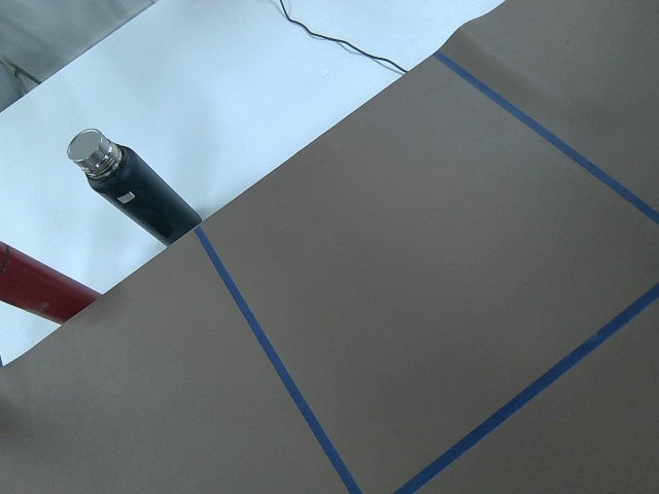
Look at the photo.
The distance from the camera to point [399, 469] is 44.6cm.
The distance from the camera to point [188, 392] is 53.6cm.
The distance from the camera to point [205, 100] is 89.8cm.
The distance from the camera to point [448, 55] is 64.5cm.
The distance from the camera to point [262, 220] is 60.9cm.
